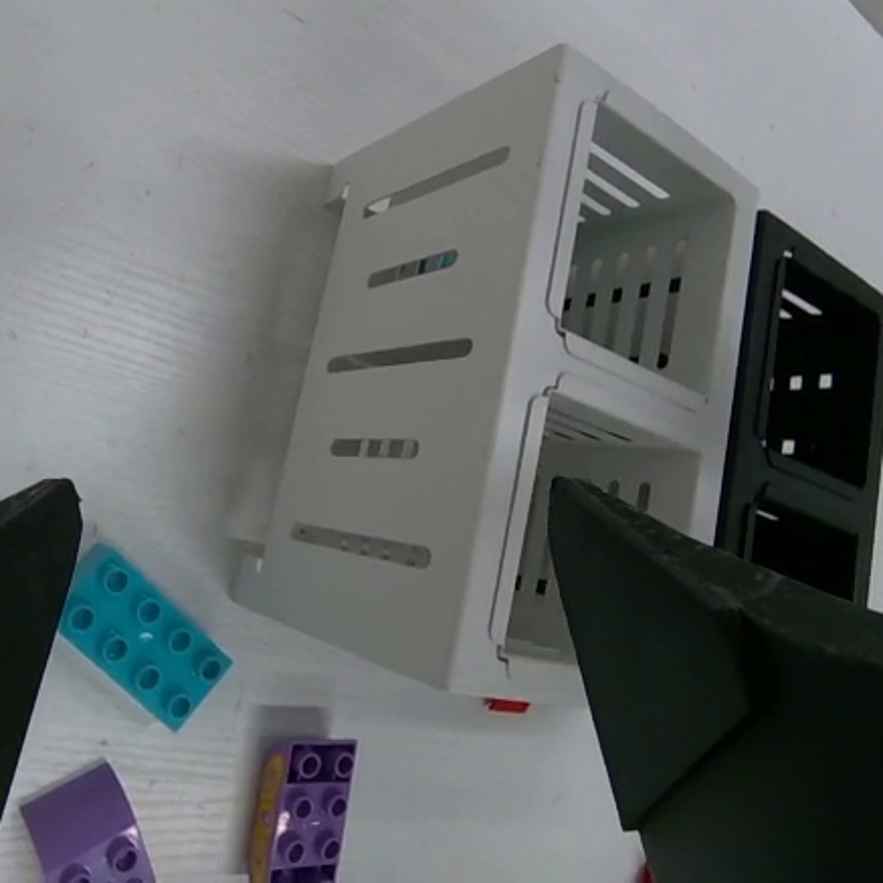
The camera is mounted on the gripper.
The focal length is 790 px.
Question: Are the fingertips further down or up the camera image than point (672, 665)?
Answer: Up.

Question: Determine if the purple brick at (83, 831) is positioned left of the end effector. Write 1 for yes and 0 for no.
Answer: 1

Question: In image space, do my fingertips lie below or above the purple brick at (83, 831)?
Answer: Above.

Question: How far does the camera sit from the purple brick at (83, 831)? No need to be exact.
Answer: 0.26 m.

